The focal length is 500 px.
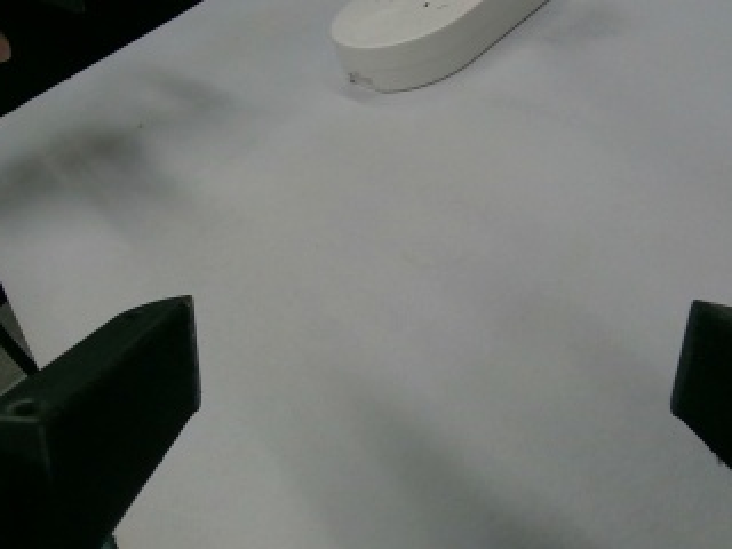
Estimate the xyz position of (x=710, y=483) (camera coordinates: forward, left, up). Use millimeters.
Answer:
(130, -93, -57)

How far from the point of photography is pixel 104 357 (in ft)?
0.239

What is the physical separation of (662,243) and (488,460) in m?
0.103

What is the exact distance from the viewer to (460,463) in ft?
0.511

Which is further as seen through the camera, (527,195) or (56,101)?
(56,101)

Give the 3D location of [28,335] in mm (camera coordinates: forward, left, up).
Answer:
(269, 179, -32)

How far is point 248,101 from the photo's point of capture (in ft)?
1.182

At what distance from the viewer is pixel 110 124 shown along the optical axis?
41.3cm

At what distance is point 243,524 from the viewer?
16.7 cm

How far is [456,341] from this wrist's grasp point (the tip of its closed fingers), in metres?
0.076

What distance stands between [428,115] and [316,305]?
13.2 centimetres

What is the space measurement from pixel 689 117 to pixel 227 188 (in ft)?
0.790

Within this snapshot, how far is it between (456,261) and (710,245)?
9.2 centimetres

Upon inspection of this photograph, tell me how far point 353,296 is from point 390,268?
2.0 centimetres

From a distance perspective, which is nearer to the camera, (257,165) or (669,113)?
(669,113)

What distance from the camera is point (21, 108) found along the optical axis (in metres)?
0.508

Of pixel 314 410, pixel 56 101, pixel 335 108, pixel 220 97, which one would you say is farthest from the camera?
pixel 56 101

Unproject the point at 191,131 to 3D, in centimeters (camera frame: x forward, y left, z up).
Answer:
(35.9, 12.5, 10.2)

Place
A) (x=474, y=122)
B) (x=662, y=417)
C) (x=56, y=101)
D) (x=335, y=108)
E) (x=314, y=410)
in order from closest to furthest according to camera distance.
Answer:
(x=662, y=417), (x=314, y=410), (x=474, y=122), (x=335, y=108), (x=56, y=101)

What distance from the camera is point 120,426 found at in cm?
7.1

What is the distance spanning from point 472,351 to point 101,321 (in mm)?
189

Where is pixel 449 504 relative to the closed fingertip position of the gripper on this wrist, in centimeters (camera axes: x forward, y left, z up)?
(3.7, -1.3, -6.3)

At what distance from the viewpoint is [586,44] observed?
271 millimetres

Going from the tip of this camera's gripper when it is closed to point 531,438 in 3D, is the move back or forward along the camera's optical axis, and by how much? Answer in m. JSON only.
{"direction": "forward", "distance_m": 0.041}

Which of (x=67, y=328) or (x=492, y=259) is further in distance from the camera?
(x=67, y=328)

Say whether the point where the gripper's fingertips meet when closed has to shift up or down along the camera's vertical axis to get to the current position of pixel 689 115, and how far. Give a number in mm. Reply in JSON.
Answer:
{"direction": "up", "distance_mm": 77}

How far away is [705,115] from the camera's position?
211mm
